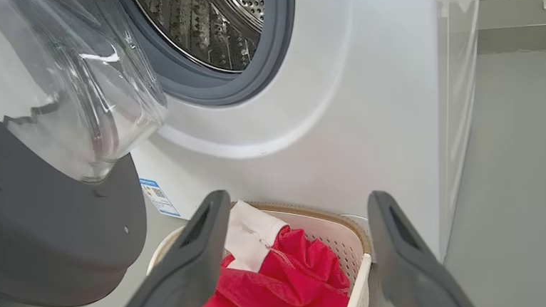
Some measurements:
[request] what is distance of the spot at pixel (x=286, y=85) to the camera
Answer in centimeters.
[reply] 40.9 cm
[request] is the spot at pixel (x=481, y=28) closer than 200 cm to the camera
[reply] Yep
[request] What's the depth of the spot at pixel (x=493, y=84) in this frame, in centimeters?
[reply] 81.6 cm
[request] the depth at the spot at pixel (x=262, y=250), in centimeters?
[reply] 46.2 cm
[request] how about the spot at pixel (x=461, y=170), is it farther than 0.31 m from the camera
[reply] Yep
